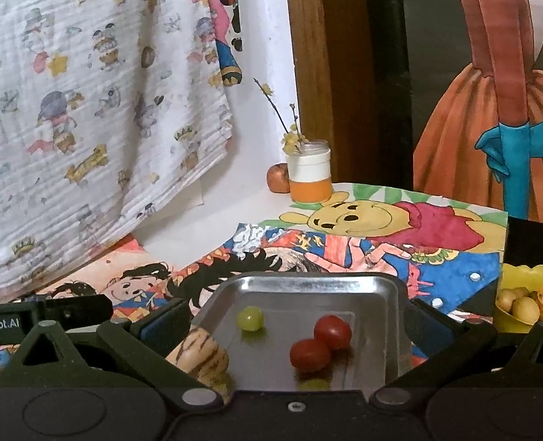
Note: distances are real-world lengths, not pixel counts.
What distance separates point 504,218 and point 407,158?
36.2 centimetres

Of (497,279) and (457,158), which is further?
(457,158)

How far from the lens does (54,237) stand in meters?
0.39

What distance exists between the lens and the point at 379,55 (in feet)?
2.32

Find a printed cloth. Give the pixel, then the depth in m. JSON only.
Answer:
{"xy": [72, 94], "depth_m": 0.363}

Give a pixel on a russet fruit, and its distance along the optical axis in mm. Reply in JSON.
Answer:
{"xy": [277, 178], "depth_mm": 665}

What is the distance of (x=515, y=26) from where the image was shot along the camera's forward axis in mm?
459

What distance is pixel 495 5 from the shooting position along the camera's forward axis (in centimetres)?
46.8

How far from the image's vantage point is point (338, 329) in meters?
0.26

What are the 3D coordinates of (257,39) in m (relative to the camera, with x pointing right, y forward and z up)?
(-0.036, 0.632, 0.387)

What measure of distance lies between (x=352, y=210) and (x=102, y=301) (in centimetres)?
44.9

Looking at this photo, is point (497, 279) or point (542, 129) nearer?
point (497, 279)

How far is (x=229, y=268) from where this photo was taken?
0.43 meters

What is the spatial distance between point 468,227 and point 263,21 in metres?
0.58

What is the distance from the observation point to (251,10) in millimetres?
602

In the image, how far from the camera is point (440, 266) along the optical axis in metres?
0.32

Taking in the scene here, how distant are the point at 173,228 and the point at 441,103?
63.1 centimetres

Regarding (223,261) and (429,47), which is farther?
(429,47)

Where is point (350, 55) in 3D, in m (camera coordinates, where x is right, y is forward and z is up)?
(0.169, 0.648, 0.364)
